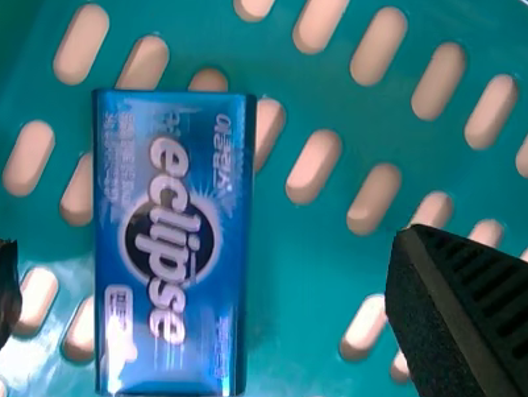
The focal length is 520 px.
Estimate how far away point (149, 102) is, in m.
0.125
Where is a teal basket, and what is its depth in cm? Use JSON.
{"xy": [447, 54], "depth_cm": 14.0}
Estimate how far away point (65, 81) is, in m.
0.135
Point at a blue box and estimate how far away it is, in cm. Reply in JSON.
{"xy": [173, 149], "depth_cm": 12.8}
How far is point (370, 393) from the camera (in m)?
0.157
